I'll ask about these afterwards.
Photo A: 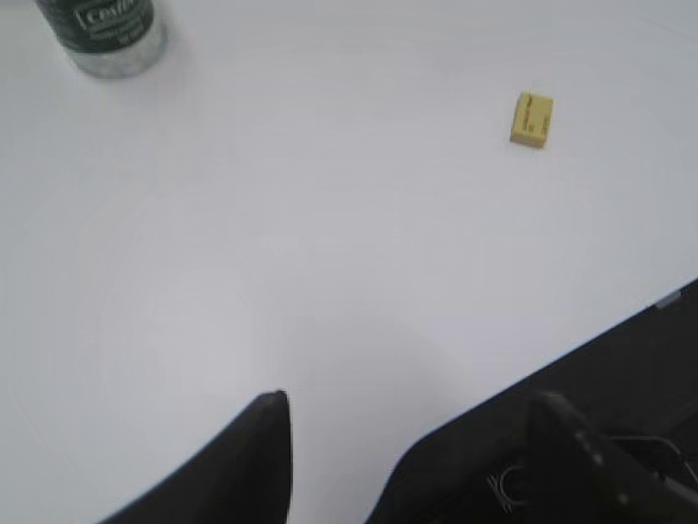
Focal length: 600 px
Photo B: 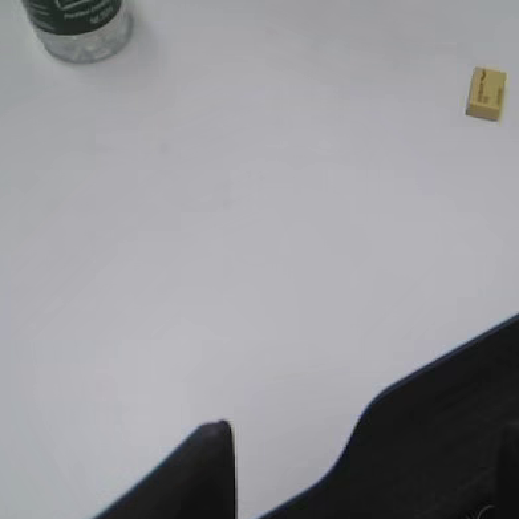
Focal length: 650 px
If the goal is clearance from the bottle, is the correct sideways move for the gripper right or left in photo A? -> right
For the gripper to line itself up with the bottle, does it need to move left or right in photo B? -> left
